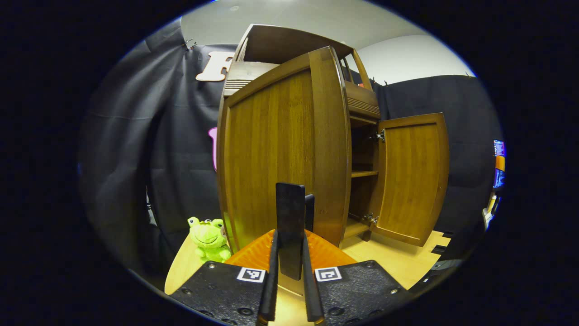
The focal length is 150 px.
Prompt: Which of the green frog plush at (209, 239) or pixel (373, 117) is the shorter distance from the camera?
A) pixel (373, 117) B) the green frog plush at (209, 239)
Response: B)

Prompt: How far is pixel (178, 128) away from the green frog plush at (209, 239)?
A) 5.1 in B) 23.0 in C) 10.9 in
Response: B)

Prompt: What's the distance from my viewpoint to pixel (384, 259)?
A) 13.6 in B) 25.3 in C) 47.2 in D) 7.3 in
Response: A)

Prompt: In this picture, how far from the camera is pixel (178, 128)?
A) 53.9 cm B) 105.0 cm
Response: A)

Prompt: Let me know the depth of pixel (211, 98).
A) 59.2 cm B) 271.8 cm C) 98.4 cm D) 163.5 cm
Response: A)

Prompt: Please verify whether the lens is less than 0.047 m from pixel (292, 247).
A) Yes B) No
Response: B)

